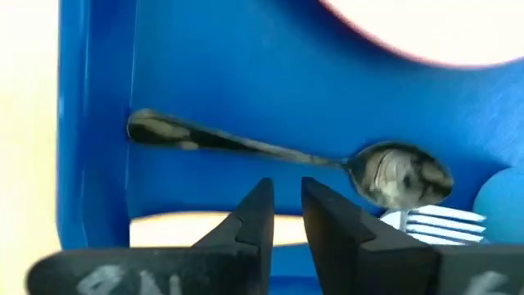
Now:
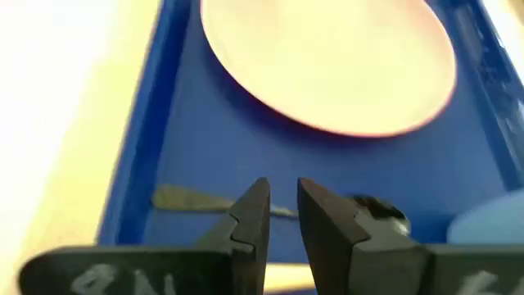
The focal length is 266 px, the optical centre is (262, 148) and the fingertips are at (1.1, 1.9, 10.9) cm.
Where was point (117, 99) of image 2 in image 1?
out of view
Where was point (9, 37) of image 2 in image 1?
out of view
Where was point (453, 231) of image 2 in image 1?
[486, 193]
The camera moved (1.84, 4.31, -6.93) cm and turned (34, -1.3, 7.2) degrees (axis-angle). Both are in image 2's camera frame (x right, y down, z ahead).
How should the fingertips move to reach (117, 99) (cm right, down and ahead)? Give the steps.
Match in image 1: out of view, so can't triangulate
Depth: about 20.5 cm
Right of the camera = (x - centre x) * depth / focal length = (117 - 262) * 20.5 / 266 = -11.2 cm
Down from the camera = (y - centre y) * depth / focal length = (99 - 148) * 20.5 / 266 = -3.8 cm
From the fingertips = (right, down, depth) - fingertips = (-11.2, -3.8, 20.5) - (1.1, 1.9, 10.9) = (-12.3, -5.7, 9.6) cm
Between the fingers? no
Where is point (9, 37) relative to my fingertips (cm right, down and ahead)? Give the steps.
Match in image 1: out of view, so can't triangulate
Depth: about 21.1 cm
Right of the camera: about -20.3 cm
Down from the camera: about -8.9 cm
From the fingertips = (right, down, depth) - fingertips = (-20.3, -8.9, 21.1) - (1.1, 1.9, 10.9) = (-21.4, -10.8, 10.2) cm
Between the fingers? no
